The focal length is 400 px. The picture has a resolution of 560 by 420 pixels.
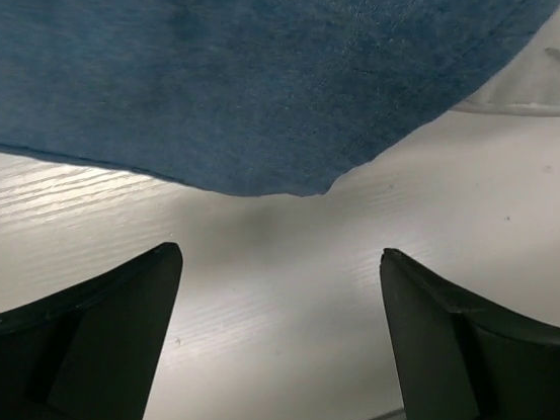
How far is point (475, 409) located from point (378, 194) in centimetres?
16.1

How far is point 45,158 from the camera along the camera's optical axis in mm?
202

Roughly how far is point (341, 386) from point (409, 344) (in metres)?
0.139

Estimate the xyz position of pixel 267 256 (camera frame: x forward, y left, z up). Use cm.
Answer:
(22.0, 0.7, -2.6)

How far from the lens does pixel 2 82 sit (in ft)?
0.620

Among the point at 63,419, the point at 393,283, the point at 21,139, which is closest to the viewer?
the point at 63,419

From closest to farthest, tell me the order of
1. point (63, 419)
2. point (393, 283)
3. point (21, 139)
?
point (63, 419), point (393, 283), point (21, 139)

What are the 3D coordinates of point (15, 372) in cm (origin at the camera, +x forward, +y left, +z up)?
(6.5, 4.3, -2.6)

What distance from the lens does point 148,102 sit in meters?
0.197

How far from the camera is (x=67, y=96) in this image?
0.635ft

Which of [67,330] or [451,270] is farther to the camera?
[451,270]

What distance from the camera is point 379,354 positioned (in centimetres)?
23.4

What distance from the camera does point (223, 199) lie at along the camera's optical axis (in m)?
0.214

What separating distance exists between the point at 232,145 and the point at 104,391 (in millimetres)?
137

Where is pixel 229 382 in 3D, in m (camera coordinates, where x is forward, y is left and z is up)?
(0.225, 0.029, -0.097)

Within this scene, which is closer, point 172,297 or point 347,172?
point 172,297

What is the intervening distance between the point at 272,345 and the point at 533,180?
0.184 m

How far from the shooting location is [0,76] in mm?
188

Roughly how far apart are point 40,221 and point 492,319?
0.208 metres

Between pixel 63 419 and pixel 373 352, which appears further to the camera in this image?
pixel 373 352

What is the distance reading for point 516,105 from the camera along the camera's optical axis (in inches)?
8.89

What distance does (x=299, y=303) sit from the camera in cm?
22.5

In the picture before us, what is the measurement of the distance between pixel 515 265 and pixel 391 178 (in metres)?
0.098
